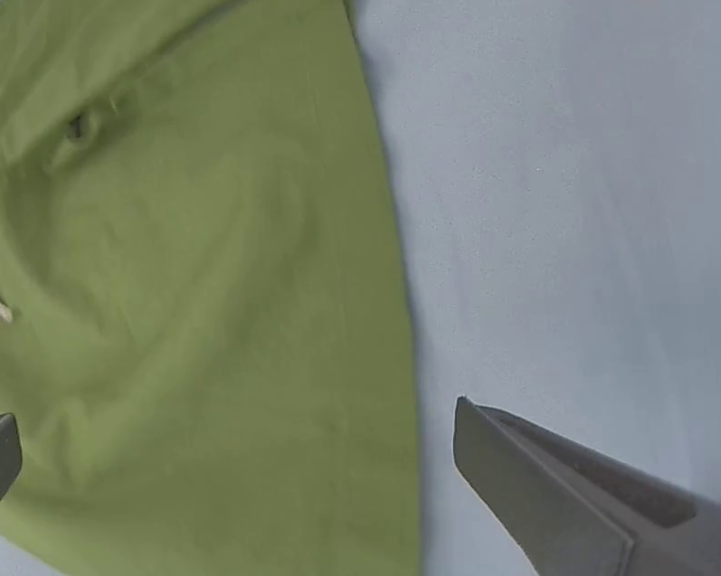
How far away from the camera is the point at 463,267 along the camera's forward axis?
0.480 feet

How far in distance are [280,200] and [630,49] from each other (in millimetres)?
127

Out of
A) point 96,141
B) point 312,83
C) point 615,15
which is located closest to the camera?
point 615,15

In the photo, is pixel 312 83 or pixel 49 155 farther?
pixel 49 155

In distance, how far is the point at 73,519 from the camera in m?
0.19

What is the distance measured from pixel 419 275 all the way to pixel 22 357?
0.798 feet

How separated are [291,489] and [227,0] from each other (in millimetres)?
205

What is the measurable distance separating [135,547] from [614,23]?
0.26 meters

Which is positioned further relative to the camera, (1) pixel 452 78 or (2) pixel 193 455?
(2) pixel 193 455

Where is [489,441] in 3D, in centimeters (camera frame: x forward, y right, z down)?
(9.3, 2.5, 3.0)

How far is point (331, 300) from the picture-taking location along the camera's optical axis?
0.16 m

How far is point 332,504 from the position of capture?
0.15 m

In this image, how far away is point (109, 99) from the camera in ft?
0.68

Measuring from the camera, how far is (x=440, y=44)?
15.1 cm

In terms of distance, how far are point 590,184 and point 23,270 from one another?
0.915 ft

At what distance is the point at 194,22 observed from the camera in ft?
0.62

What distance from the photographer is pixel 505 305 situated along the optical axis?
14.1 cm

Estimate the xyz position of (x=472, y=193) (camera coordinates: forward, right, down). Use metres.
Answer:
(0.146, 0.035, -0.028)

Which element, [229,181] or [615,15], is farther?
[229,181]

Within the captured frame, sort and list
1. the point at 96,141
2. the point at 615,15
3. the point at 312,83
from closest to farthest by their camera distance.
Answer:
the point at 615,15 → the point at 312,83 → the point at 96,141

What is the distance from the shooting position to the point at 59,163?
23.3 centimetres

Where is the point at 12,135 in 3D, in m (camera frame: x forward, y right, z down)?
(0.230, -0.217, -0.091)

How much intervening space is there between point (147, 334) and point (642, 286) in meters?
0.19
